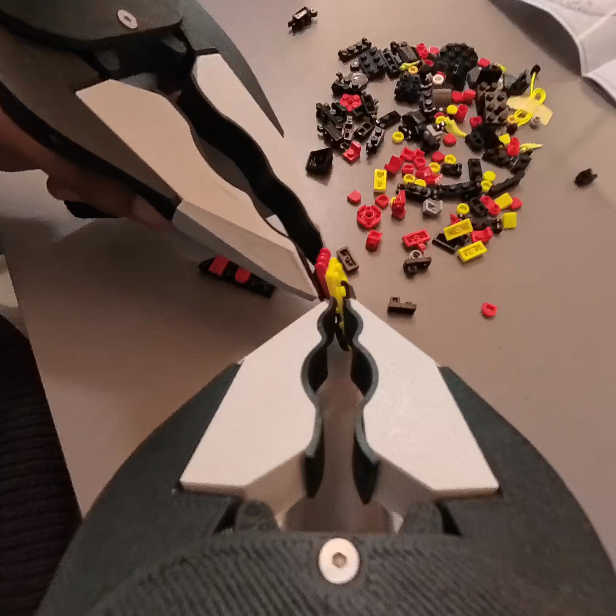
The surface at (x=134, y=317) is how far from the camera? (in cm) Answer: 20.6
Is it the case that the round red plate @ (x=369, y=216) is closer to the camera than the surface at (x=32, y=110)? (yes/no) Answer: no
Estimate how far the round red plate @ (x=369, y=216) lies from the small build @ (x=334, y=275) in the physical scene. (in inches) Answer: 3.5
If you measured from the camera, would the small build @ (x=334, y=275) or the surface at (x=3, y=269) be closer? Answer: small build @ (x=334, y=275)
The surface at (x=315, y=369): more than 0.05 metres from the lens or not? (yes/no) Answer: yes
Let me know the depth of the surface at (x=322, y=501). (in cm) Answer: 15.9
